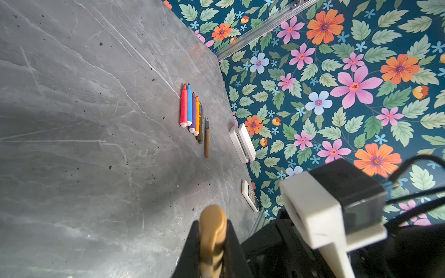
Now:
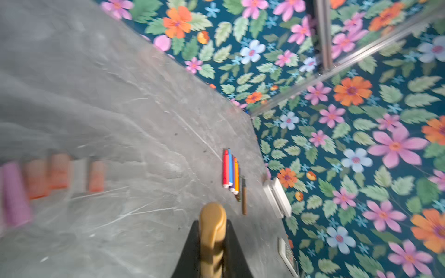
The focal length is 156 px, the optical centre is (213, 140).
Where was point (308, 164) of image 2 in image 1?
[275, 109]
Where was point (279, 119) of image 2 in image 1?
[249, 62]
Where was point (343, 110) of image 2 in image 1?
[314, 50]
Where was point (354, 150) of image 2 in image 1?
[318, 93]
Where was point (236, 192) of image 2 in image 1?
[197, 132]
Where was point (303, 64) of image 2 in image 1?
out of view
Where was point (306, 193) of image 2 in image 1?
[270, 139]
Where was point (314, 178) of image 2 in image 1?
[279, 123]
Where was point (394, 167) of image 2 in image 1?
[350, 108]
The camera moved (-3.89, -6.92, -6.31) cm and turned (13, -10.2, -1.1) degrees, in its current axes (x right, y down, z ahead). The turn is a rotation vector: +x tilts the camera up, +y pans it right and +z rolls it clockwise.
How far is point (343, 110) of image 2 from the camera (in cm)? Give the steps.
In image 1: (314, 50)
Lens distortion: small, but non-square pixels can throw off triangulation
Depth by eye ~ 66.2 cm
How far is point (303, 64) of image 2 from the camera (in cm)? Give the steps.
In image 1: out of view, so can't triangulate
Depth by eye ~ 66.1 cm
